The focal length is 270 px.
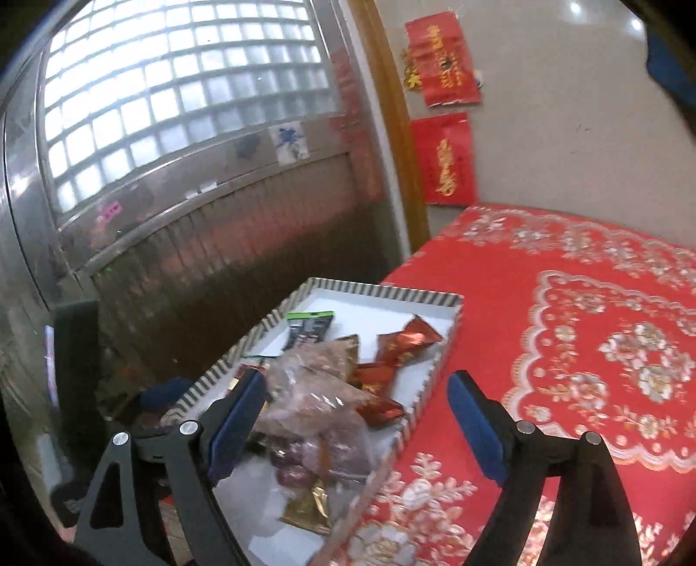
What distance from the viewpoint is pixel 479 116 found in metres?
0.513

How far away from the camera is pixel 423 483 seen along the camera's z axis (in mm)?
166

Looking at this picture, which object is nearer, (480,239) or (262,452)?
(262,452)

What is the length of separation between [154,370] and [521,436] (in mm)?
510

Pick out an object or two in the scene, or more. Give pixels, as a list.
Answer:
- red patterned tablecloth (587,348)

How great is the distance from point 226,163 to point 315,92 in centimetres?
28.6

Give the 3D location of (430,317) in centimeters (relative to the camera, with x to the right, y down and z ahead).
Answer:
(9.1, 2.1, 31.4)

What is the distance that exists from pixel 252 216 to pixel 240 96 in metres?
0.249

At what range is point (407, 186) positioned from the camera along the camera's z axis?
0.713m

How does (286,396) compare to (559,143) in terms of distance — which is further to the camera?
(559,143)

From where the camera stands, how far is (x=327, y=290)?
0.397 meters

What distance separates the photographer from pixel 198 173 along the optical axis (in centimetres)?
35.1

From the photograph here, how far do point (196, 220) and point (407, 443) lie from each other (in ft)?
1.441

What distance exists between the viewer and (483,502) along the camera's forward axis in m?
0.137

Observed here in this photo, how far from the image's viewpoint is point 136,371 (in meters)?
0.337

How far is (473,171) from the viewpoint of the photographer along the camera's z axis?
598 mm

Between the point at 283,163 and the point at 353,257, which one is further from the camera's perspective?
the point at 353,257

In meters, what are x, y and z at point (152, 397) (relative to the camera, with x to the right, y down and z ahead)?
(-0.173, 0.083, 0.169)
